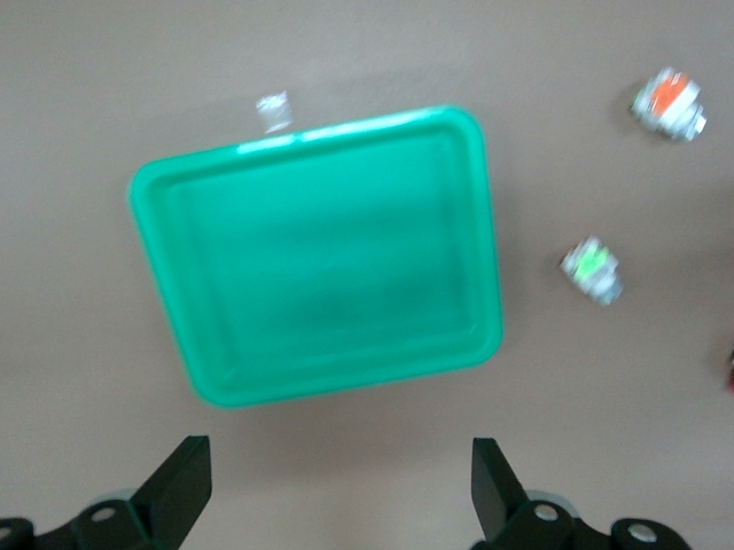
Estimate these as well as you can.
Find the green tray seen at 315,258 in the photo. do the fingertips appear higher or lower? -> lower
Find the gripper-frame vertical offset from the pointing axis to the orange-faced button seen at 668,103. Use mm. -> up: 204
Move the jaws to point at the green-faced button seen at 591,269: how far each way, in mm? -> right: 238, up: 47
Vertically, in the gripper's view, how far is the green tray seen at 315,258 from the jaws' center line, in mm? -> up: 58
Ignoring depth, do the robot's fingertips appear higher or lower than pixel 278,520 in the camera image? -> higher
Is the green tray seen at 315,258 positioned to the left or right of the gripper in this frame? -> left
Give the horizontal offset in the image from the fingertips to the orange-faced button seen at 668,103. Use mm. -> right: 287
